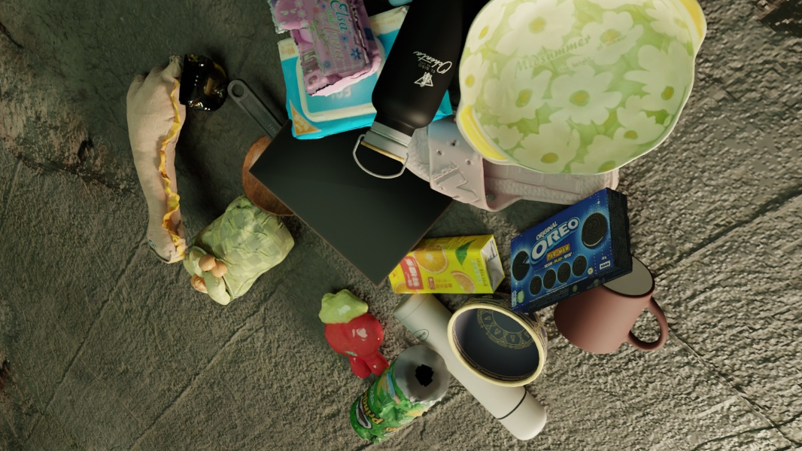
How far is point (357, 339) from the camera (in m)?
0.92
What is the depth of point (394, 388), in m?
0.86
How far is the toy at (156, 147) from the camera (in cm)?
91.6
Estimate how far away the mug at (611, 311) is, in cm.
69.4
